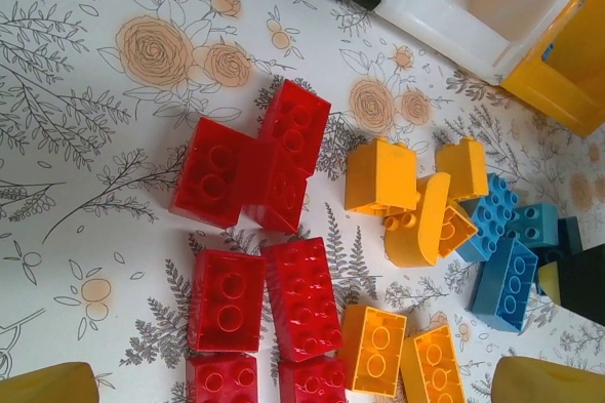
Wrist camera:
Input: Suppose a robot must pull the white container near (486, 41), not push it, so it ends up further off-centre in the image. Which side of the white container near (486, 41) should the gripper hold, left or right?
A: left
B: right
Output: B
Input: To remove the part of the white container near (486, 41) from the shot by discarding one half, right or left, which half goes?
A: right
B: left
Output: A
